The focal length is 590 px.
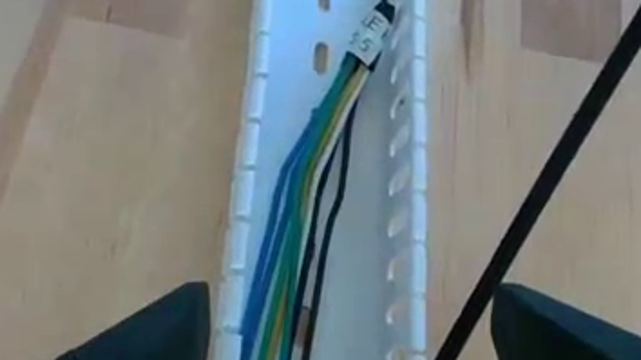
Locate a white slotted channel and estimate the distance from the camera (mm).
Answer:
(406, 246), 201 mm

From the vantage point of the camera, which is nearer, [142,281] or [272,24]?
[142,281]

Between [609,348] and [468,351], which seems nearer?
[609,348]

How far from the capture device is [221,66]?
0.219 m

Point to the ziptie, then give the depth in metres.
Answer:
[560,174], 0.221 metres

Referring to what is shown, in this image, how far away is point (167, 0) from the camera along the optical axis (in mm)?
226

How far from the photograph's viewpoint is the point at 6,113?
0.200 m

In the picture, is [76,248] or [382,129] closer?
[76,248]

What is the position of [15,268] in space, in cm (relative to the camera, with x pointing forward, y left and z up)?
(18.2, 9.8, -2.8)

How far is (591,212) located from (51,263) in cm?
19.1

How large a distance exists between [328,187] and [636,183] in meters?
0.119

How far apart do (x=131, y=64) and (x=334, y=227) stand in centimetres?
9.5

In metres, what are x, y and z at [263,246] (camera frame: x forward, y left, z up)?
(0.195, 0.019, -0.023)

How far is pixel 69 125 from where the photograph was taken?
20.2 centimetres

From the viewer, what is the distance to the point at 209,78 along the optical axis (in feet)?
0.711

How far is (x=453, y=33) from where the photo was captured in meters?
0.240

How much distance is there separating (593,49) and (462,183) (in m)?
0.086

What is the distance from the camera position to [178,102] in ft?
0.694

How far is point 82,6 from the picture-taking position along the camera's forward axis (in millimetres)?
220

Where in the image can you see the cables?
(297, 246)
